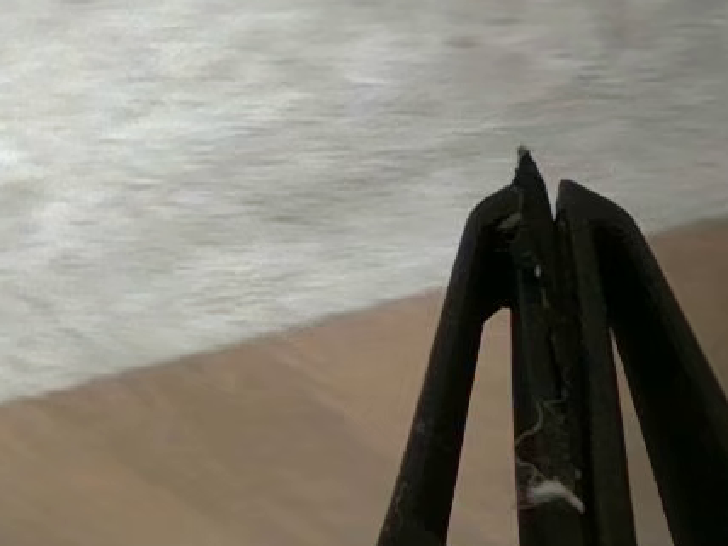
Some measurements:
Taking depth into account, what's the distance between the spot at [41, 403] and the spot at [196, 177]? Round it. 8in
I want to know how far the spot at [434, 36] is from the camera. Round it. 13in
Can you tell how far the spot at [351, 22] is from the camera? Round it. 13in
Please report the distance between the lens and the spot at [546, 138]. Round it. 14in
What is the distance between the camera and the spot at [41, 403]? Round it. 21in
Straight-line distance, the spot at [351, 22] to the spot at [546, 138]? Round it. 3in
